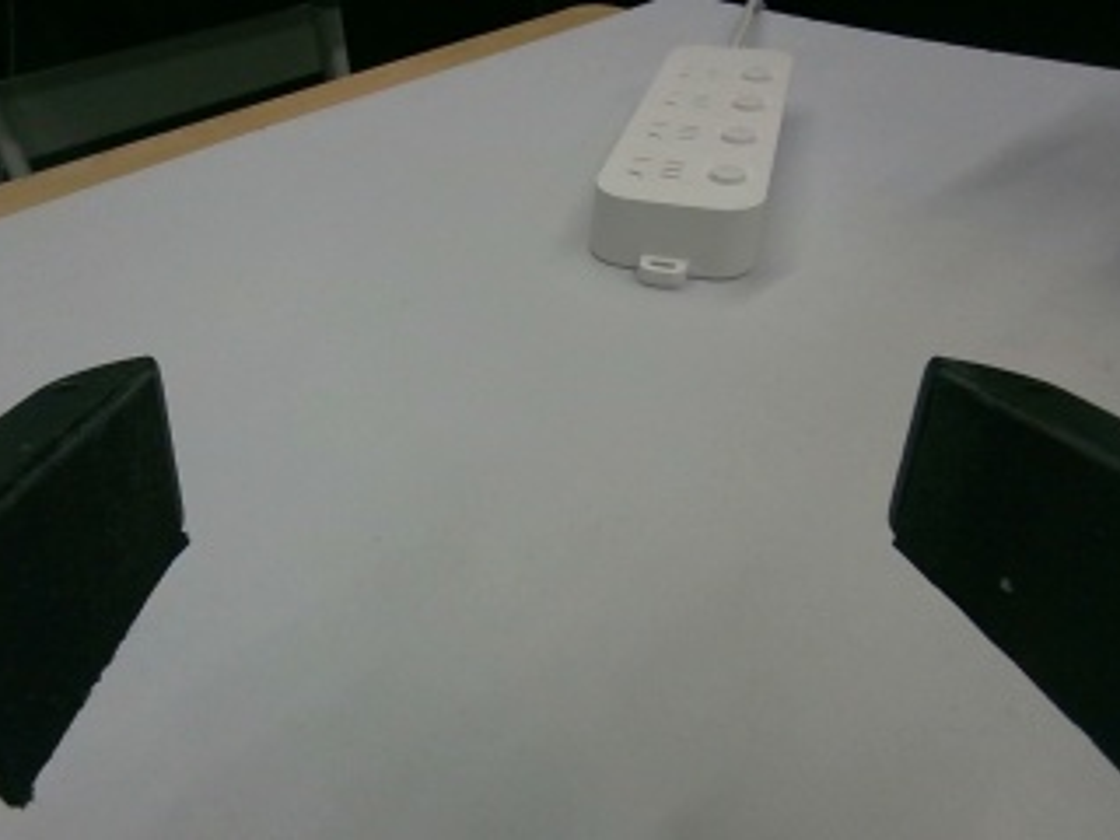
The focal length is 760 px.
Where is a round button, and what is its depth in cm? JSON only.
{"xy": [729, 176], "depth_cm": 30.8}
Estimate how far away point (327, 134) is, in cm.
45.7
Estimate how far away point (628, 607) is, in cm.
19.4
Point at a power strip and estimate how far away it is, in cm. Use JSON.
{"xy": [684, 180], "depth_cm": 31.0}
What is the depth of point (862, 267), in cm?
31.2
